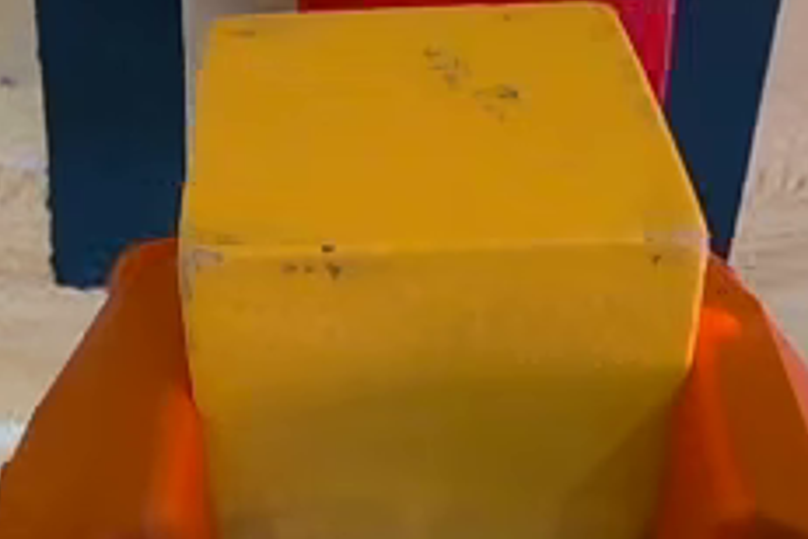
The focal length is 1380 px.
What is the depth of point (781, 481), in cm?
10.5
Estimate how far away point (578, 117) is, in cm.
12.2
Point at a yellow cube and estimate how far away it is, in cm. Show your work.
Location: (445, 232)
Edges: (183, 303), (697, 288)
Apparent span = sqrt((697 - 183)^2 + (303 - 288)^2) = 514 px
Actual span ≈ 4.2 cm
Distance = focal length * actual span / apparent span = 1380 * 4.2 / 514 = 11.3 cm
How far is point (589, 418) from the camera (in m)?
0.120
